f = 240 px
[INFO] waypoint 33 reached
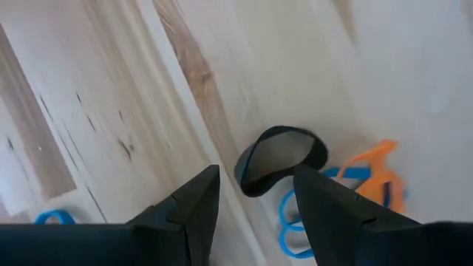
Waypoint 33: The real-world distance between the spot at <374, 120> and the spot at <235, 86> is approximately 9.0 centimeters.
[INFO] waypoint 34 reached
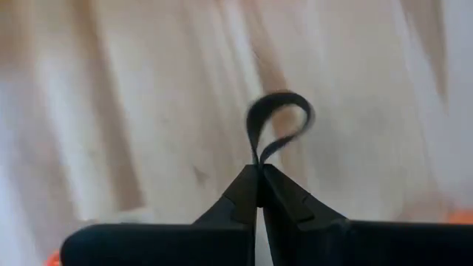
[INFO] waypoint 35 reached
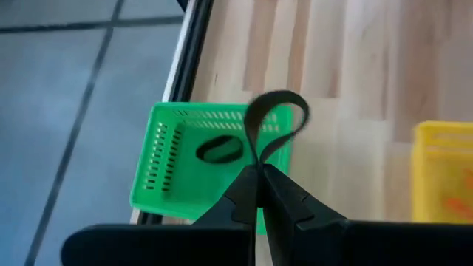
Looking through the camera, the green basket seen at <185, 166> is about 28.5 centimeters away.
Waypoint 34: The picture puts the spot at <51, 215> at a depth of 15.3 centimeters.
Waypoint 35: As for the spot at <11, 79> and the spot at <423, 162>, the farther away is the spot at <11, 79>.
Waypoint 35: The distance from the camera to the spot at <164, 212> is 22.6 centimeters.
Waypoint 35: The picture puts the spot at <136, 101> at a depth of 148.1 centimeters.
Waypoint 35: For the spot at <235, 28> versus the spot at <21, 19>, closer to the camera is the spot at <235, 28>.
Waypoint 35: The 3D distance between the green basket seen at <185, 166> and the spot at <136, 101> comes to 134.8 centimeters.
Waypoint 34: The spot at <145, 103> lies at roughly 15.0 centimeters from the camera.
